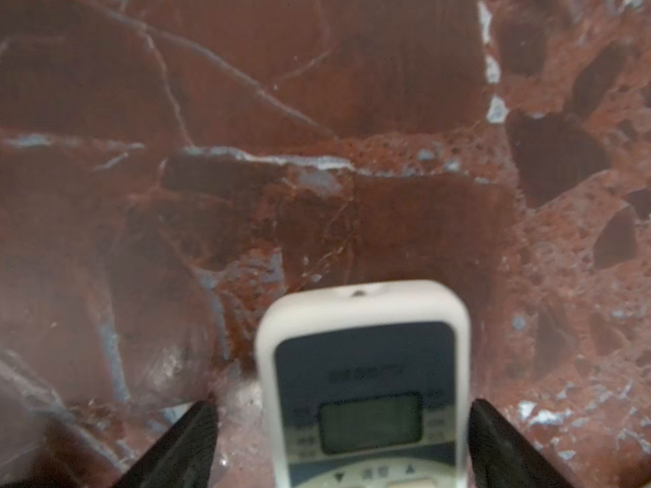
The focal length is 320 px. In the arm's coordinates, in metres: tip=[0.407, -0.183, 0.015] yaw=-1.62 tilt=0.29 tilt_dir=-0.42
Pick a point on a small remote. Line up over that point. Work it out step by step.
Small remote: pixel (363, 398)
Going straight down, the gripper lands at: (338, 422)
Gap right in the picture ~ 0.005 m
Gap up in the picture ~ 0.015 m
Picture right, in the arm's axes = (cos(yaw), sin(yaw)) = (cos(-1.62), sin(-1.62)) = (-0.049, -0.999)
Picture up, in the arm's axes = (-sin(yaw), cos(yaw)) = (0.999, -0.049)
Move = gap right * picture right + gap up * picture up = 0.005 * (-0.049, -0.999) + 0.015 * (0.999, -0.049) = (0.015, -0.006) m
Target = tip + move = (0.407, -0.183) + (0.015, -0.006) = (0.422, -0.189) m
Distance to move = sqrt(0.015**2 + (-0.006)**2) = 0.016 m
Lined up to begin with (within 0.02 m)? 0.016 < 0.02, so yes
